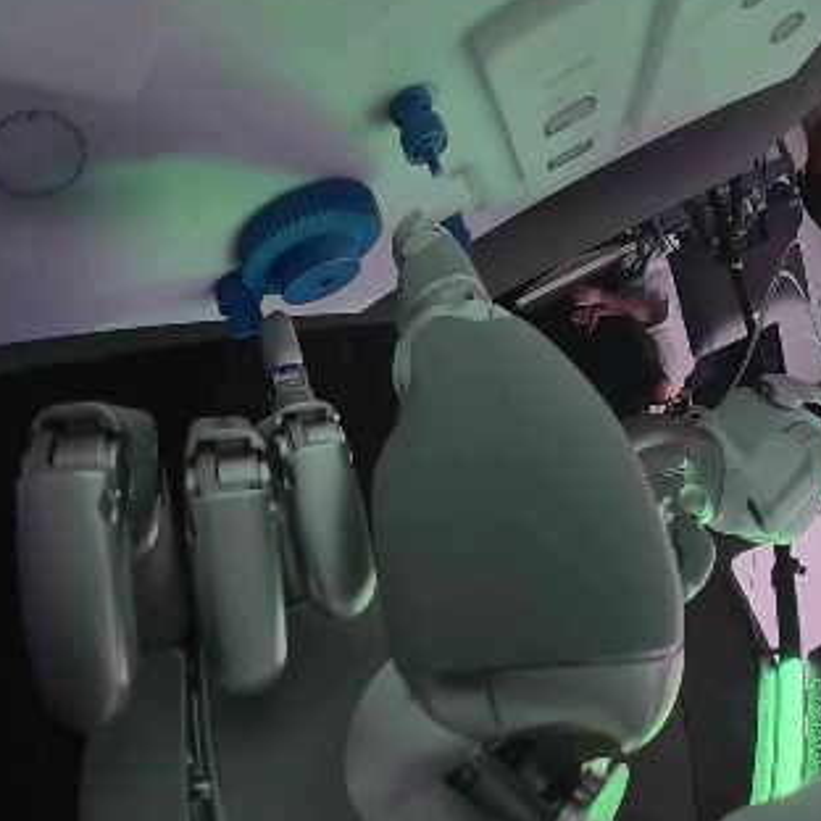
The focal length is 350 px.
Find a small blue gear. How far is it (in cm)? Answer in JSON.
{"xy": [309, 240], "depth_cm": 12.5}
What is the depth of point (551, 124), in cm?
11.4
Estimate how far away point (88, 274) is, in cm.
9.4
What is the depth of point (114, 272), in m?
0.101
